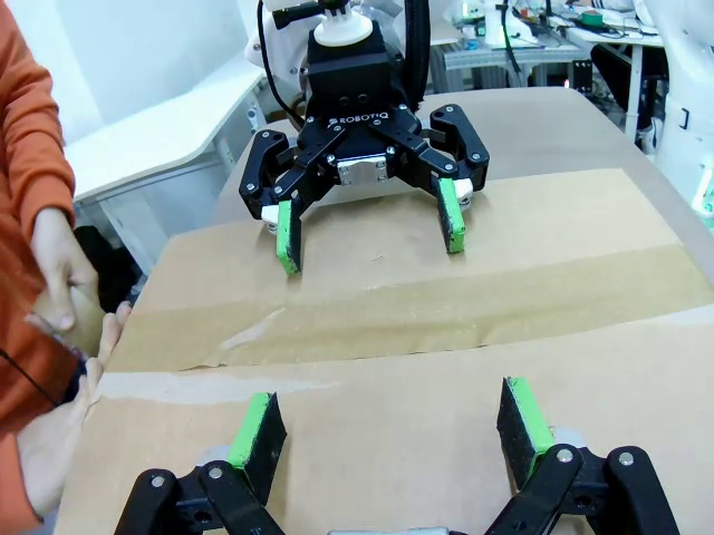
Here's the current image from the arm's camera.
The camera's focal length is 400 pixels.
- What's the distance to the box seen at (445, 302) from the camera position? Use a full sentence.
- Along the camera's viewing axis, the box seen at (445, 302) is 0.196 meters out.
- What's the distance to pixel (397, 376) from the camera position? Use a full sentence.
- Along the camera's viewing axis, pixel (397, 376) is 0.170 meters out.
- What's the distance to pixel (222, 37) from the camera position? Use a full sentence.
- Along the camera's viewing axis, pixel (222, 37) is 2.247 meters out.
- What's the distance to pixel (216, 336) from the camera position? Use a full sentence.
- Along the camera's viewing axis, pixel (216, 336) is 0.209 meters out.
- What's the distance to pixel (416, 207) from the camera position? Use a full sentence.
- Along the camera's viewing axis, pixel (416, 207) is 0.260 meters out.
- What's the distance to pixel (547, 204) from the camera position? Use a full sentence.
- Along the camera's viewing axis, pixel (547, 204) is 0.227 meters out.
